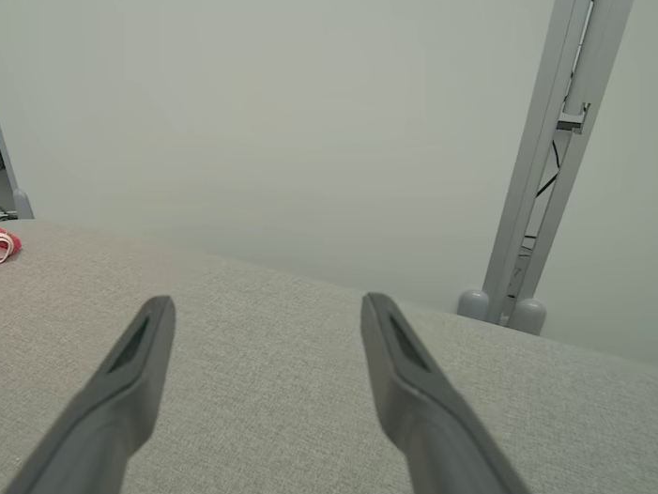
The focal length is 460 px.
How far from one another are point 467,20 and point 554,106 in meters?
0.14

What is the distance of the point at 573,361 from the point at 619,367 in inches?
1.41

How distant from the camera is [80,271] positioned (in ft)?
1.41

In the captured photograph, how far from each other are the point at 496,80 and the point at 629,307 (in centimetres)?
33.5

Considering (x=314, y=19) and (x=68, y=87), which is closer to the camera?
(x=314, y=19)

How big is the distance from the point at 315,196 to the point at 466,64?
26.4 centimetres

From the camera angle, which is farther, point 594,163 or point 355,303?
point 594,163

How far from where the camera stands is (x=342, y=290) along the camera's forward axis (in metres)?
0.45

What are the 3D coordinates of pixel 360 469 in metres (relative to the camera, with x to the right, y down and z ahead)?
(0.017, 0.122, 0.253)

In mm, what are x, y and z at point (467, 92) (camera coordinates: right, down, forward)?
(162, -184, 589)

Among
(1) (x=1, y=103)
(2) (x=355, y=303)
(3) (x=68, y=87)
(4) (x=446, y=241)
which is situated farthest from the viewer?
(1) (x=1, y=103)

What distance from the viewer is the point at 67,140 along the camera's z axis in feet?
2.77

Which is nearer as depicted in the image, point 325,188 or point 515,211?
point 515,211

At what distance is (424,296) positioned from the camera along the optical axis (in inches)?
28.44

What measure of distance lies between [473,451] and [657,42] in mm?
591

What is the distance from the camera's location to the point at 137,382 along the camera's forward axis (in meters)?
0.08

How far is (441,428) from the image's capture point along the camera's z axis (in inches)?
2.90

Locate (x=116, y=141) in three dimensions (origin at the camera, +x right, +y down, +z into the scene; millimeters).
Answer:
(-384, -192, 802)

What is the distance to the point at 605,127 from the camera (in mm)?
564

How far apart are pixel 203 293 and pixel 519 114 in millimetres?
424

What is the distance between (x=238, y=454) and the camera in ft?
0.83

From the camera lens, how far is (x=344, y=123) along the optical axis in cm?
65.2

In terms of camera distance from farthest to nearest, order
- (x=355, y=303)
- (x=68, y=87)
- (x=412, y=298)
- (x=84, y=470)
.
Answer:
(x=68, y=87), (x=412, y=298), (x=355, y=303), (x=84, y=470)
